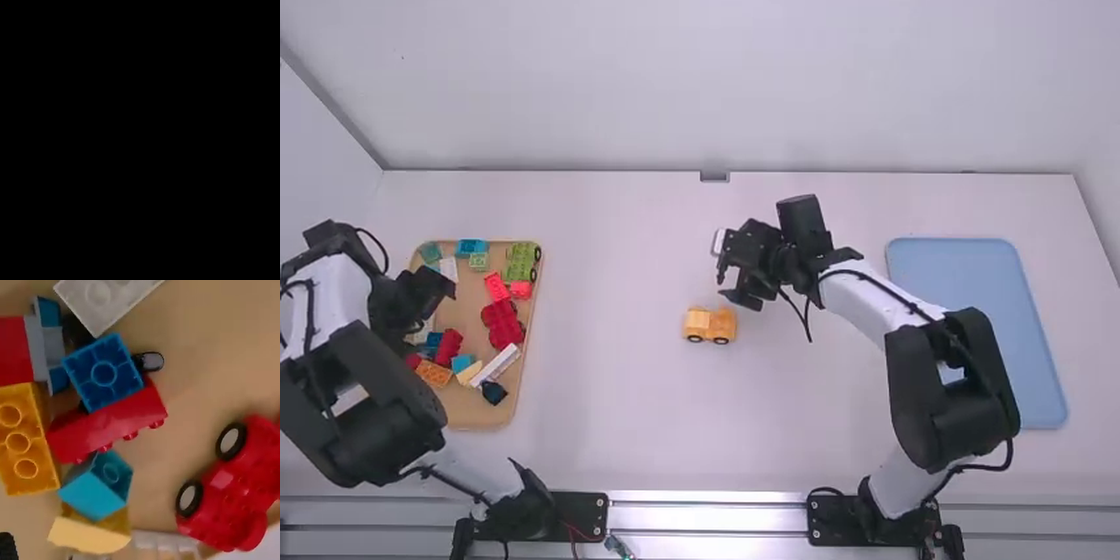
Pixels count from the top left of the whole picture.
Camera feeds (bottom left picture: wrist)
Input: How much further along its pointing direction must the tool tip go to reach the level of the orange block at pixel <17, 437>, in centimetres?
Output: approx. 9.2 centimetres
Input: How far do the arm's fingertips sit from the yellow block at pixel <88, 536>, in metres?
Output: approx. 0.112 metres
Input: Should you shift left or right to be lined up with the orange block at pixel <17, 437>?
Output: left
